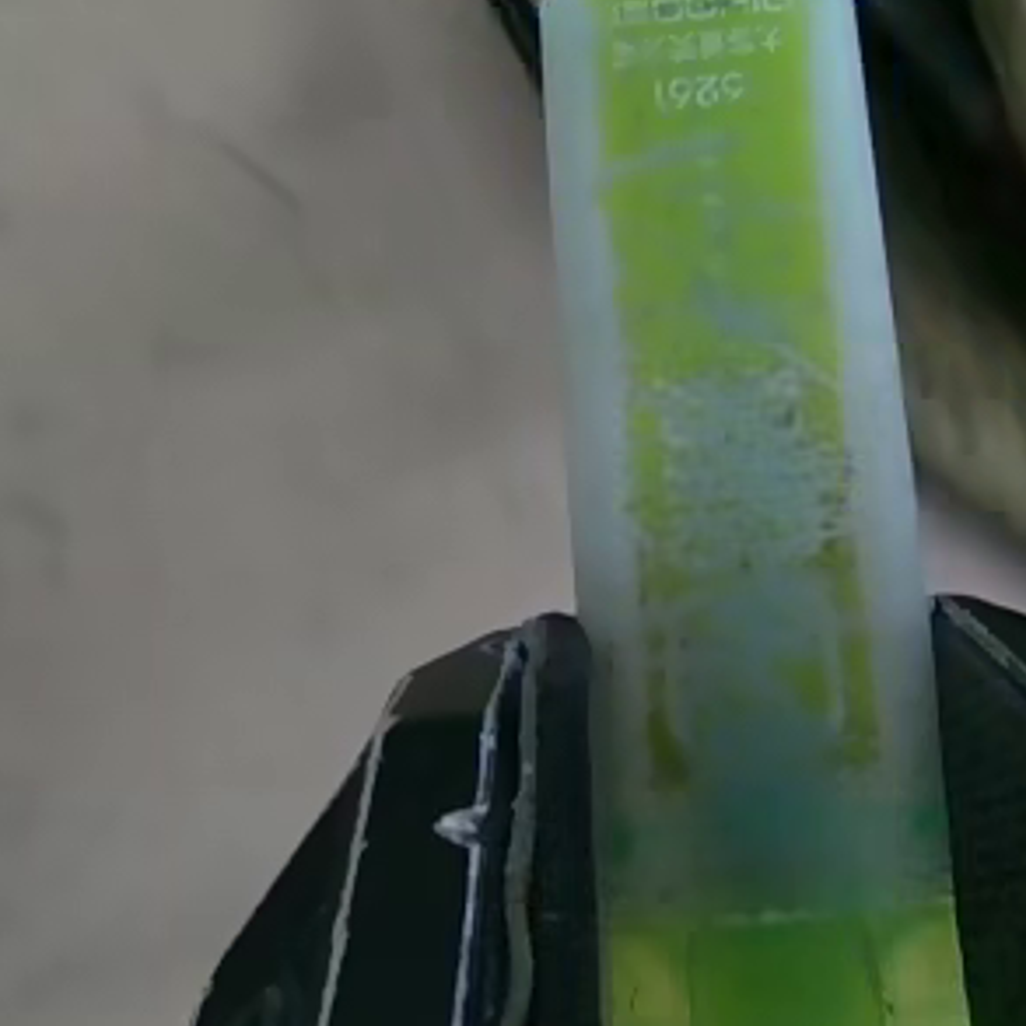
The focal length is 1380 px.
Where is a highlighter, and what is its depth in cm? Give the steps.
Position in the image: (726, 407)
Endpoints: (590, 638), (929, 618)
Apparent span = √((929 − 590)² + (638 − 618)²) = 340 px
True span ≈ 2.3 cm
Distance from the camera = focal length × true span / apparent span = 1380 × 2.3 / 340 = 9.3 cm
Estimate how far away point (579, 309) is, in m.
0.099
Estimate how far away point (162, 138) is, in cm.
14.7
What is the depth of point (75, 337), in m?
0.140
